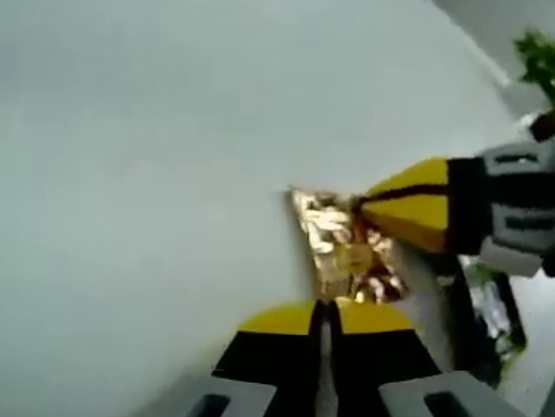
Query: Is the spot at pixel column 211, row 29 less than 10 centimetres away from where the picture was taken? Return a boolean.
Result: False
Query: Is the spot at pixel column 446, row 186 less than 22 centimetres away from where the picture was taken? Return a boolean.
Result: True
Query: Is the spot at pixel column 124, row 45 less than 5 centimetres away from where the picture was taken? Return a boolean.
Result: False
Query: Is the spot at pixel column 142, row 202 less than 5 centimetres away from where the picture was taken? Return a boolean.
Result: False
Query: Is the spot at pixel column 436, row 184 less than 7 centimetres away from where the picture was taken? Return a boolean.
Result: False
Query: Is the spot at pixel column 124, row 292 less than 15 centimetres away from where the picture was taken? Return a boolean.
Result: True
